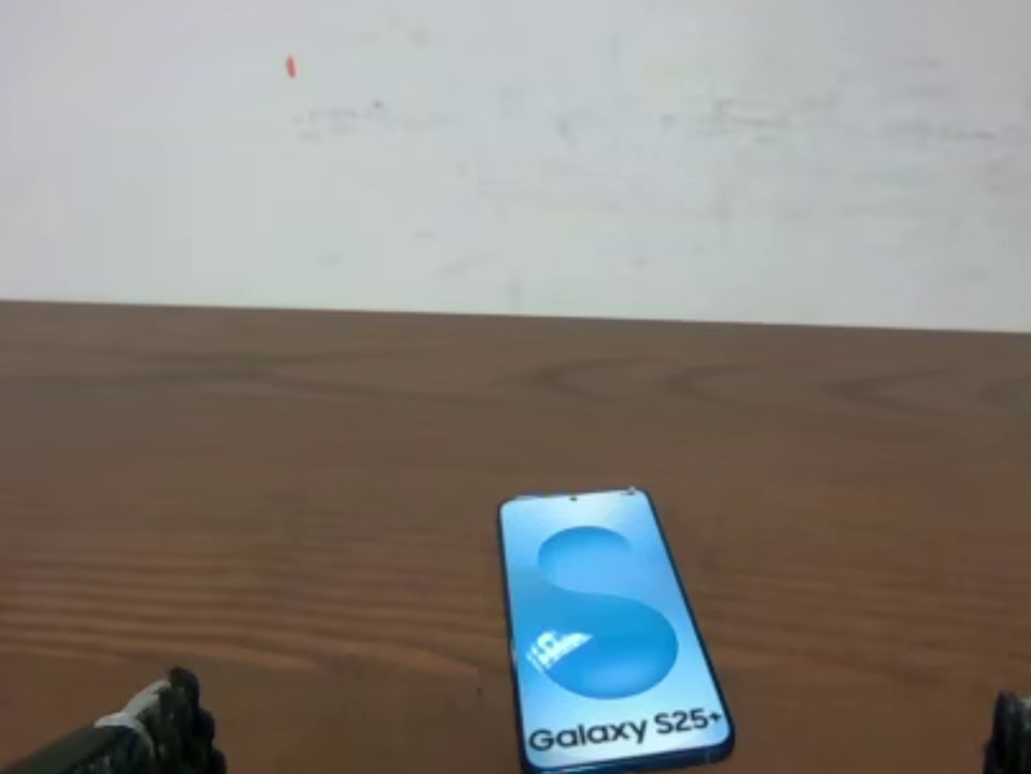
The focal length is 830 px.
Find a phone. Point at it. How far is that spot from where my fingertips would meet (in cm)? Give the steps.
Where the fingertips would meet: pixel (598, 747), depth ≈ 9.5 cm
Phone: pixel (618, 698), depth ≈ 30.0 cm
Ahead = object depth - fingertip depth = 30.0 - 9.5 = 20.5 cm
Right of the fingertips ≈ 0.5 cm
Down from the fingertips ≈ 5.5 cm
Straight-line distance = √(ahead² + right² + down²) = √(20.5² + 0.5² + 5.5²) = 21.2 cm
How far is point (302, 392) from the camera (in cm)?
50.6
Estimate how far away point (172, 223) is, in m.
0.582
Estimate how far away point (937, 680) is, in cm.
32.4
